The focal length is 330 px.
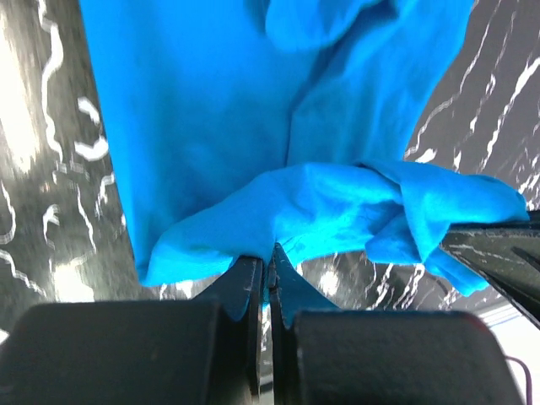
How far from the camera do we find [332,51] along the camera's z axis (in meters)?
0.178

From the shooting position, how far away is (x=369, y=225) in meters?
0.167

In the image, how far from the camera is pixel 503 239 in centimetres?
15.3

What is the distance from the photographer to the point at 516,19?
0.228 meters

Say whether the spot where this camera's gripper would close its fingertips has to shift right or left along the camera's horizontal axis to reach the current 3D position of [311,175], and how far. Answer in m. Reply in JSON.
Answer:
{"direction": "right", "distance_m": 0.019}

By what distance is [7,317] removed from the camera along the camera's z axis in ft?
0.677

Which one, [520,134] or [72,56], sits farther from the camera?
[520,134]

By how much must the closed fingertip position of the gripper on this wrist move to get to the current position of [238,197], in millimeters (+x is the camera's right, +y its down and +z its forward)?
(-12, -23, -6)

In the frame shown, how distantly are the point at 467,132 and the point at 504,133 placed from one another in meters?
0.054

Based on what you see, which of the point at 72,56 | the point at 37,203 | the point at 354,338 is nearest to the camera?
the point at 354,338

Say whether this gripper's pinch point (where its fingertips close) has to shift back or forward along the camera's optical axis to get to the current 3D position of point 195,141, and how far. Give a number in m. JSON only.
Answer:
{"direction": "forward", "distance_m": 0.031}

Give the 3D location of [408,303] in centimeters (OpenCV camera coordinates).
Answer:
(18.2, 12.9, 43.2)

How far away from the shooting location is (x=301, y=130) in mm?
200

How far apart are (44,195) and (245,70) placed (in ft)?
0.408

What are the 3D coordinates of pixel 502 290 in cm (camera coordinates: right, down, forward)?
(11.3, 4.2, 15.9)

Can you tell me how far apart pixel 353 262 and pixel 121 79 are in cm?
25.5

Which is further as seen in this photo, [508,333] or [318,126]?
[508,333]

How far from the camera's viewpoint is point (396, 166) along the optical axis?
14.9cm

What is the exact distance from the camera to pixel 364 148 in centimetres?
23.0

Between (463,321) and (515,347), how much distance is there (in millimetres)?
912

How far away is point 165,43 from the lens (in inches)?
5.85

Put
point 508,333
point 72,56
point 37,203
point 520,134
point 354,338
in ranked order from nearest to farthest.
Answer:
point 354,338, point 72,56, point 37,203, point 520,134, point 508,333

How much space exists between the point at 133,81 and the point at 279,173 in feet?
0.268

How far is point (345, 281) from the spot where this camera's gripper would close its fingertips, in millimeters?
212

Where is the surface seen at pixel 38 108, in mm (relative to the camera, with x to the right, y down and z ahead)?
(-107, -44, 149)

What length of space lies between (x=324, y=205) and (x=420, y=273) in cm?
31.0

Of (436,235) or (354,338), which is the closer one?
(354,338)
